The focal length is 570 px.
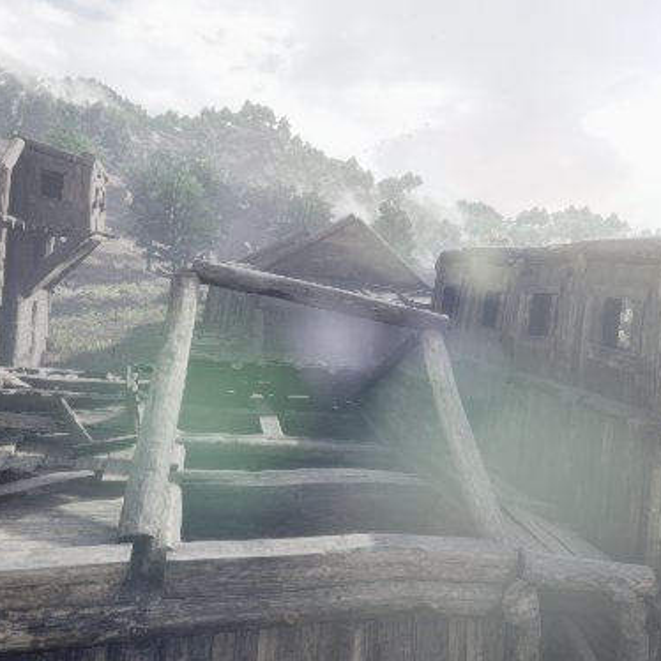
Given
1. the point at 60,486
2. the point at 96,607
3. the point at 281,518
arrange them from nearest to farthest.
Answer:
1. the point at 96,607
2. the point at 60,486
3. the point at 281,518

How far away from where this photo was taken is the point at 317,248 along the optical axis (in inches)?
999

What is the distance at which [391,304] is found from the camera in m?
11.4

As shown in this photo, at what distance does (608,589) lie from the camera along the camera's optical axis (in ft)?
24.7

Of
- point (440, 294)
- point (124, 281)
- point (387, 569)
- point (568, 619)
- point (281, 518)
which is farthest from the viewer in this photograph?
point (124, 281)

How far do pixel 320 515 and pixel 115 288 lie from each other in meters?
34.7

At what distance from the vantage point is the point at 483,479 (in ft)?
27.8

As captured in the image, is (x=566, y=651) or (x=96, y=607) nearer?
(x=96, y=607)

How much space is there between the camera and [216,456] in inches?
429

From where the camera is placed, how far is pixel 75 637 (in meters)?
6.26

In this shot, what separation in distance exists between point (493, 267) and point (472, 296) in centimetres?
114

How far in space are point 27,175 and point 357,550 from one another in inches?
828

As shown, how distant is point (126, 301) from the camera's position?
39390 mm

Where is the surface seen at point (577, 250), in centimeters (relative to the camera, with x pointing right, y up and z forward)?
(497, 161, 1065)

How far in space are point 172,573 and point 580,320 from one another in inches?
320

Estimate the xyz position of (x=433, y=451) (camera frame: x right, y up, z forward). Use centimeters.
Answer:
(192, -216, 1014)

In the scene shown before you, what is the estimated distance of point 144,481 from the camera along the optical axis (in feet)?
24.0

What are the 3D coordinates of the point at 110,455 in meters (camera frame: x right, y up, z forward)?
(-3.17, -1.82, 9.16)

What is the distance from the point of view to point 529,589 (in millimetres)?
7287

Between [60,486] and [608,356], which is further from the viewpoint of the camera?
[608,356]

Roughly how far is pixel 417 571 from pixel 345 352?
18178mm

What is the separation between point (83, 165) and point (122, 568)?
789 inches

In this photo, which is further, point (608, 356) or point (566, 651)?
point (566, 651)
